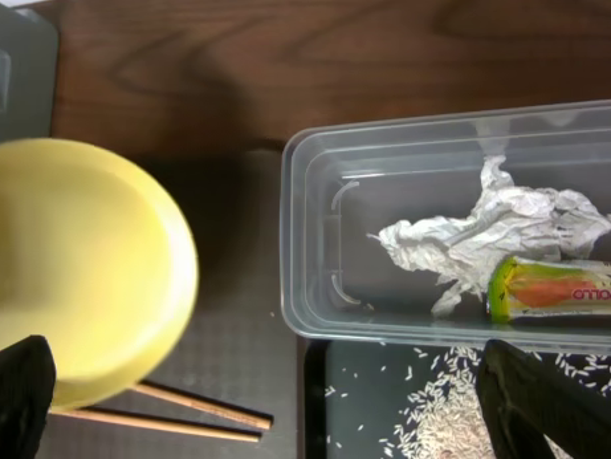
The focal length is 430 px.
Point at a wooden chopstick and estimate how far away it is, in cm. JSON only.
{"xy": [114, 418], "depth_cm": 40.2}
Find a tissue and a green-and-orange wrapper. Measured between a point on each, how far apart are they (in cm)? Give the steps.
Tissue: at (536, 224), depth ≈ 29.6 cm
Green-and-orange wrapper: at (536, 288), depth ≈ 28.7 cm
Difference in the image plane ≈ 4.3 cm
Depth difference = 29.6 - 28.7 = 0.9 cm
Total distance = √(difference in the image plane² + depth difference²) = √(4.3² + 0.9²) = 4.4 cm
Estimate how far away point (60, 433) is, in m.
0.420
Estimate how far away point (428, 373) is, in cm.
32.7
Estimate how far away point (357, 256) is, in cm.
35.5
